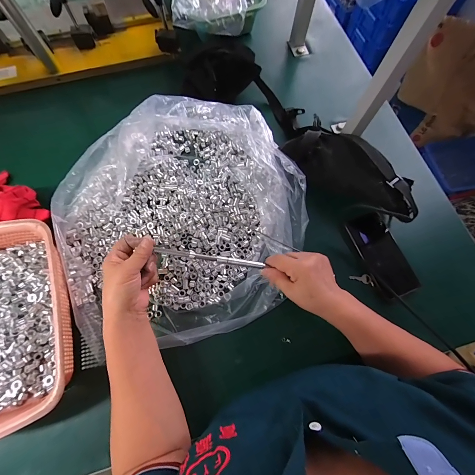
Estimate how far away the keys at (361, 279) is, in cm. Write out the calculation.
Edge pixels: (348, 277), (374, 284)
True span ≈ 4.9 cm
Apparent span = √((374 − 348)² + (284 − 277)²) = 27 px
Focal length ≈ 250 px
Depth = focal length × true span ÷ apparent span = 250 × 4.9 ÷ 27 = 45.4 cm
